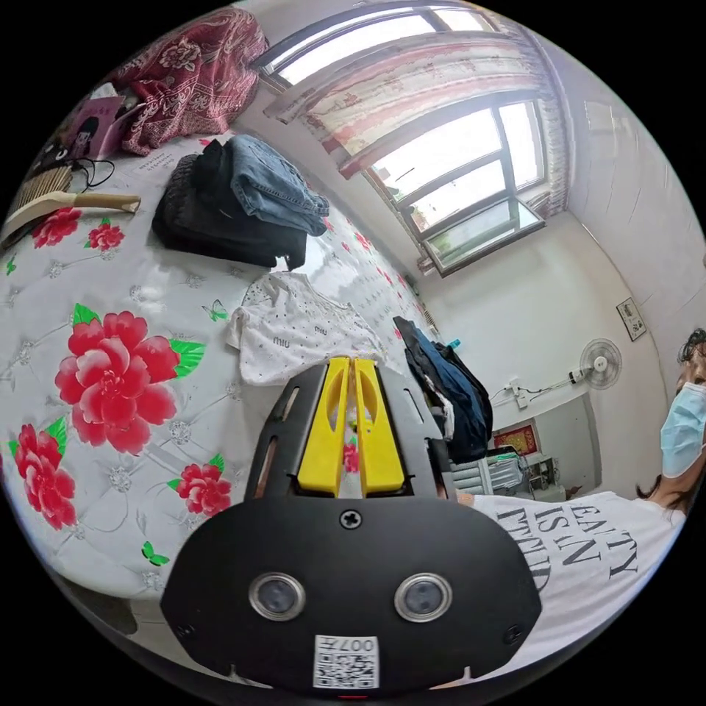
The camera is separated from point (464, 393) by 3 ft.
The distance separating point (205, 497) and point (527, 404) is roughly 8 ft.
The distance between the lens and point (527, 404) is 5 ft.
